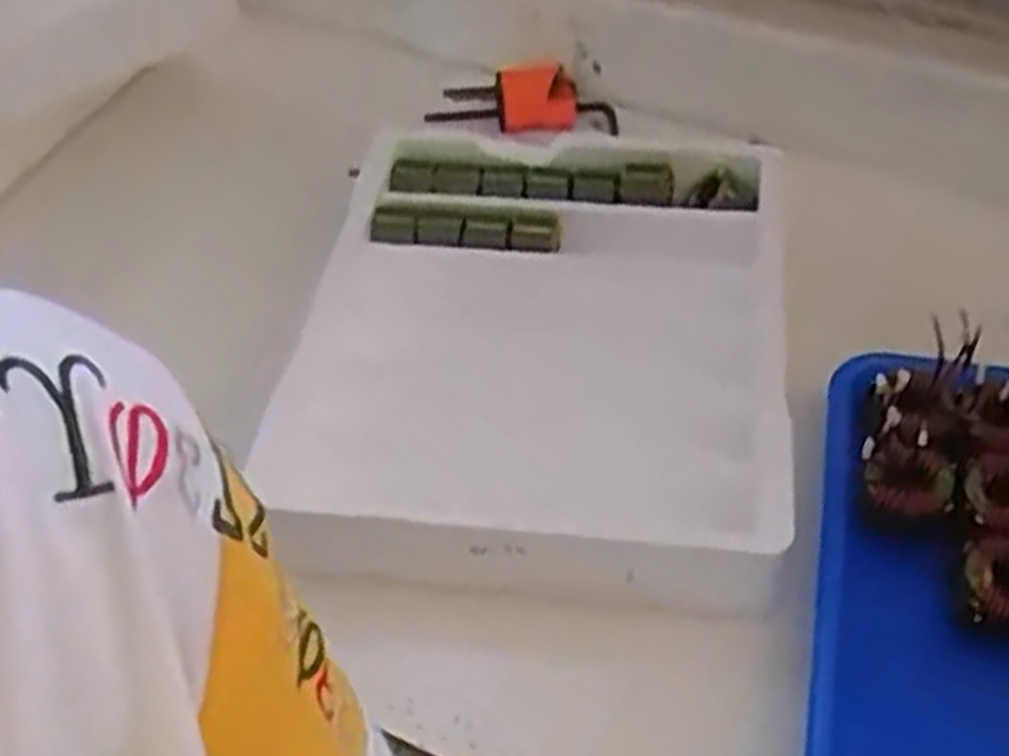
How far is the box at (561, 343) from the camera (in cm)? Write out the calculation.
Endpoints: (251, 447), (791, 447)
True size ~ 29.8 cm
Apparent size = 791 - 251 = 540 px
Focal length ~ 1120 px
Distance from the camera = focal length * true size / apparent size = 1120 * 29.8 / 540 = 61.8 cm
